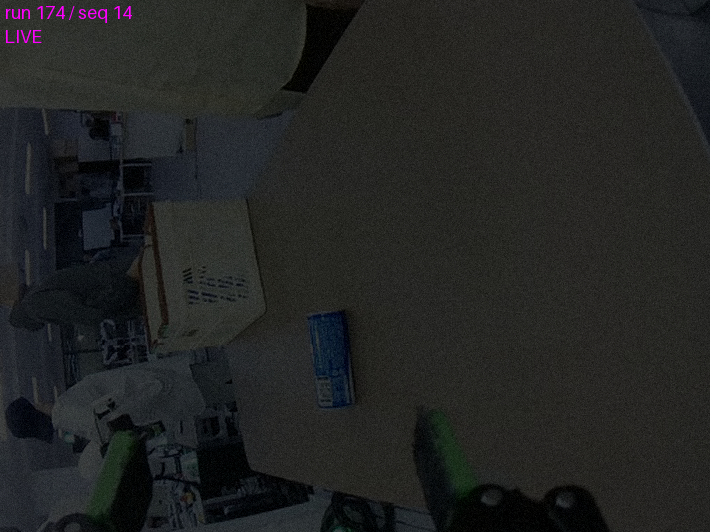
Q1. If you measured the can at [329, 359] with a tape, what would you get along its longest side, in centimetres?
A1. Approx. 13.3 cm.

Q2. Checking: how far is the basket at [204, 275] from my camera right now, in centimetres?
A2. Approx. 96.0 cm.

